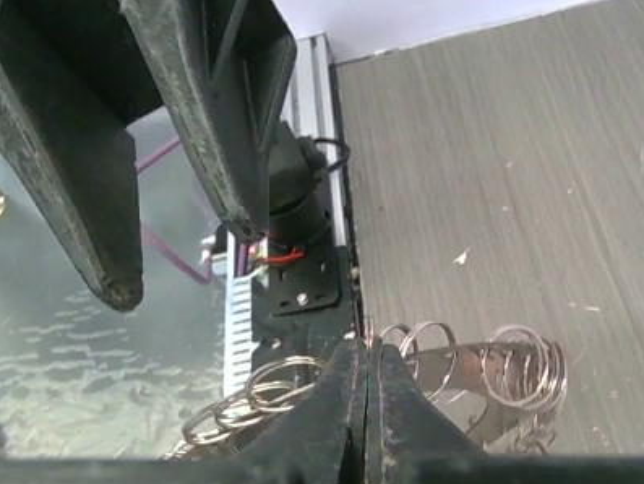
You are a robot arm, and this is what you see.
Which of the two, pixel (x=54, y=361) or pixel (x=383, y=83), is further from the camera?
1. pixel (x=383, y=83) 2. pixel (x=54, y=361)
1.
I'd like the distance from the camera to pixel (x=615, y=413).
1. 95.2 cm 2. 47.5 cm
2.
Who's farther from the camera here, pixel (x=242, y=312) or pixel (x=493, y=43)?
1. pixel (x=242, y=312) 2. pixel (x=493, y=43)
2.
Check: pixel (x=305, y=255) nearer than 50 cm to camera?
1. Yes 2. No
2.
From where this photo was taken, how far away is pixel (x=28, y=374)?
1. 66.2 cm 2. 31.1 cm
1.
